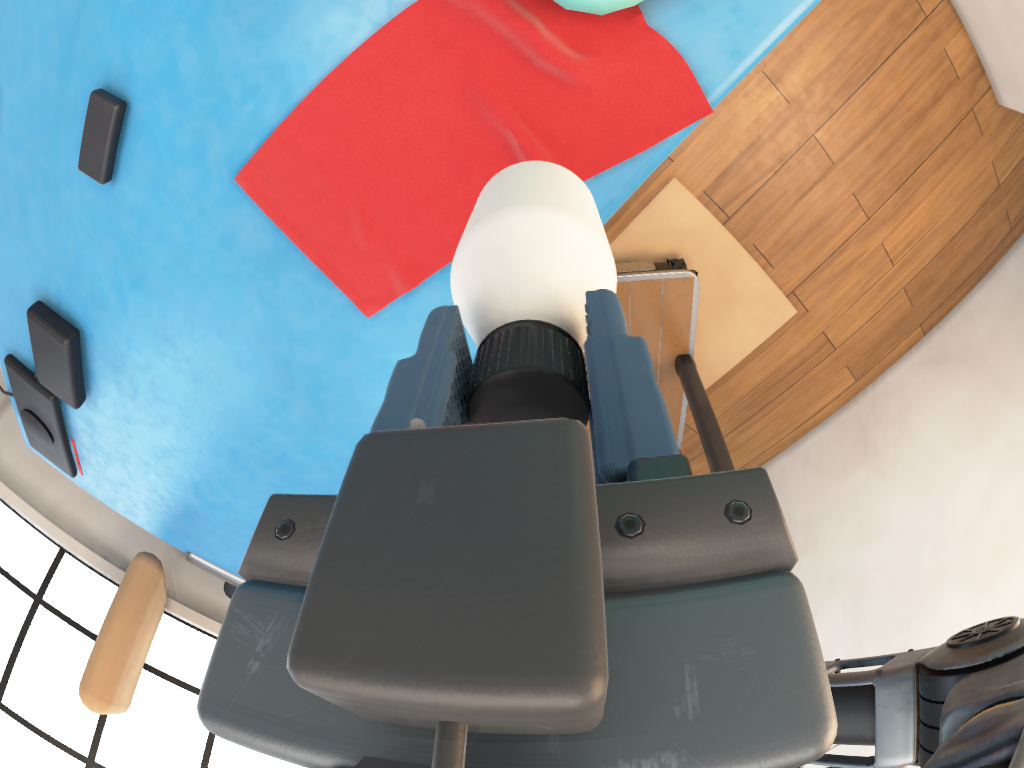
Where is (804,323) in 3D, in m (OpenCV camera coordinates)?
(1.008, -0.208, 1.343)

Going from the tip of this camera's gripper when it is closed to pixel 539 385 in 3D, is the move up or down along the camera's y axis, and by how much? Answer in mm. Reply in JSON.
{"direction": "down", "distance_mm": 19}

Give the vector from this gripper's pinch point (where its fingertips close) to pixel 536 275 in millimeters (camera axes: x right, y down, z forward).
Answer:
(4, -20, 2)

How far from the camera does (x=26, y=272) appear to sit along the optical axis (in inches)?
20.39

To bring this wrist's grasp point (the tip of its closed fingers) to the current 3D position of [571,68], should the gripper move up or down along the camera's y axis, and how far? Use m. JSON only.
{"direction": "up", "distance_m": 0.283}

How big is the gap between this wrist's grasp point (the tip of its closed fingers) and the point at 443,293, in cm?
41.8

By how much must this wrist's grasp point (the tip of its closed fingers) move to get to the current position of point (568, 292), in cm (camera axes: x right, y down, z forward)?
(1.5, -1.5, 0.3)

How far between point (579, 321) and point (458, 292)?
0.181 feet

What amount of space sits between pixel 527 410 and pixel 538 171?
0.150 m

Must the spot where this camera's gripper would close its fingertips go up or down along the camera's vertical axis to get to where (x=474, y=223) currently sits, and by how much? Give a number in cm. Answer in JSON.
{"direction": "up", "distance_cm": 5.2}

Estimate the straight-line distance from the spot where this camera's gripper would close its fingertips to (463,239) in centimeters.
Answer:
6.0

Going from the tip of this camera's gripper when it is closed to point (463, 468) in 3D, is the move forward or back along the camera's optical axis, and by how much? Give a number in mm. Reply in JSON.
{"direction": "back", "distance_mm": 105}

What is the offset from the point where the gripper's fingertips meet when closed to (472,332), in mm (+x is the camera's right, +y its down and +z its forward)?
(-20, -2, 19)

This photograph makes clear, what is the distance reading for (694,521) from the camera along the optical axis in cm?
6.5

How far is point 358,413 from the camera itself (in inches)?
27.43

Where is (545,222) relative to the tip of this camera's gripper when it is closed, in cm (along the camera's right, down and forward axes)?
(0.8, -4.5, 1.5)

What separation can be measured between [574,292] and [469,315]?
4.2 centimetres

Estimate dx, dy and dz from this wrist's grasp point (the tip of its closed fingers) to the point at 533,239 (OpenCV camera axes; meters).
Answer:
(0.003, -0.037, 0.010)

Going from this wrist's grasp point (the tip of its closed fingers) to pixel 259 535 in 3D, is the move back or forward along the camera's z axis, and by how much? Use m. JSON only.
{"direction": "back", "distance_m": 0.083}

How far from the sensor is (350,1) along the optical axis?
32.8 cm
